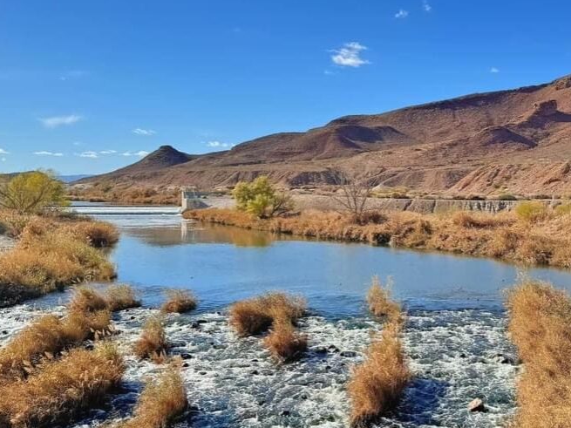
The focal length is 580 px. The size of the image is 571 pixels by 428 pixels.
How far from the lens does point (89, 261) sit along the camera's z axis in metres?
25.2

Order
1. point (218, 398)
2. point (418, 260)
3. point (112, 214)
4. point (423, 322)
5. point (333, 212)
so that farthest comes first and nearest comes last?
1. point (112, 214)
2. point (333, 212)
3. point (418, 260)
4. point (423, 322)
5. point (218, 398)

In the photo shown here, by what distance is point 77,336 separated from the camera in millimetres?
14056

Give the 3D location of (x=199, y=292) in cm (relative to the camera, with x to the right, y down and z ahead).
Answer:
(-299, 276, 2084)

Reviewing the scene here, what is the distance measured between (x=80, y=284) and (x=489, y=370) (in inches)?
610

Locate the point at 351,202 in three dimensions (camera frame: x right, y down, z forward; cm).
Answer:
(586, -99, 5041)

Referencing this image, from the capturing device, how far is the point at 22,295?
1950 cm

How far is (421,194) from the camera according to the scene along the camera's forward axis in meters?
63.6

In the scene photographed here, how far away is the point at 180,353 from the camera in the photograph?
13.5 m

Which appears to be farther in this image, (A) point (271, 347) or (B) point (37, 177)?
(B) point (37, 177)

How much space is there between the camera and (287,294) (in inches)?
758

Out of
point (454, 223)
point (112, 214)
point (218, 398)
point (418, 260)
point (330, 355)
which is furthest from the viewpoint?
point (112, 214)

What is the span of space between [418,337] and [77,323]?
8.29 m

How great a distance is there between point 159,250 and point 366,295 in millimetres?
16868

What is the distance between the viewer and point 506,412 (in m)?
9.48

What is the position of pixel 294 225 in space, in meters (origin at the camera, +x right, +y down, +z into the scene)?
(0.68, 0.81, 41.43)

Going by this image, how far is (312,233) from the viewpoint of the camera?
129 feet

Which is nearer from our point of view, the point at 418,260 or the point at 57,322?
the point at 57,322

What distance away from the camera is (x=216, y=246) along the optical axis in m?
34.7

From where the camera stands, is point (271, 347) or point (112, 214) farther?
point (112, 214)

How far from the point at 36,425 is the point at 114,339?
187 inches

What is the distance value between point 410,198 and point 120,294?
3764 cm

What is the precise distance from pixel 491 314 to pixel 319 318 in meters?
4.97
